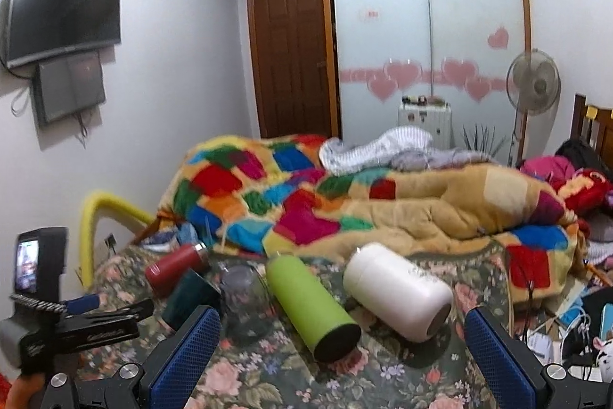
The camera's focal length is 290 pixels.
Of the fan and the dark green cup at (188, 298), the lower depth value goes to the dark green cup.
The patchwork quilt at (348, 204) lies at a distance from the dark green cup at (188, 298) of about 21 inches.
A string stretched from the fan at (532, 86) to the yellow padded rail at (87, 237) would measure 97 inches.
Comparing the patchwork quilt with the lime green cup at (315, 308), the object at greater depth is the patchwork quilt.
